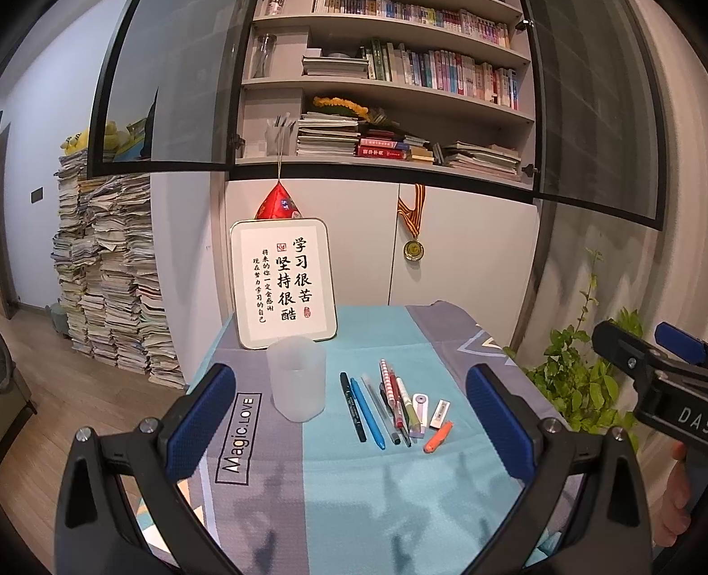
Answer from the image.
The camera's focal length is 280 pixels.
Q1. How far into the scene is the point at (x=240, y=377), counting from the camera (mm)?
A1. approx. 405 millimetres

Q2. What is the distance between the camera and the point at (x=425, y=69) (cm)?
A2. approx. 74.5 centimetres

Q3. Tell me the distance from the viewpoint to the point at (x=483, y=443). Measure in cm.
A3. approx. 29.6 centimetres

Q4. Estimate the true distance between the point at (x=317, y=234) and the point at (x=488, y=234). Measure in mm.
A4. approx. 593 millimetres

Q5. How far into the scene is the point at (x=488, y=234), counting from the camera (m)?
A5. approx. 0.822 metres

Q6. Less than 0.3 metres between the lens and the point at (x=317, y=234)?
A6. no

